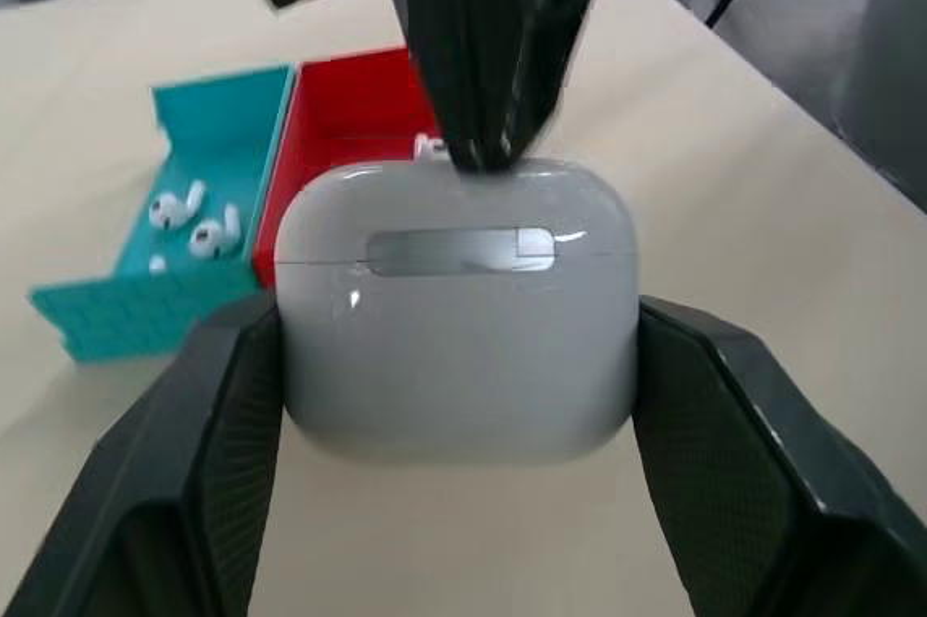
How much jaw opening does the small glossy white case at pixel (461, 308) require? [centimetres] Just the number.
5

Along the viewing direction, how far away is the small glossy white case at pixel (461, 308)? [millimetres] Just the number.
85

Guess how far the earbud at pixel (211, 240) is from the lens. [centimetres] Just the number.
29

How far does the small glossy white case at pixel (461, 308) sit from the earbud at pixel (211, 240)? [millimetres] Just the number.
223

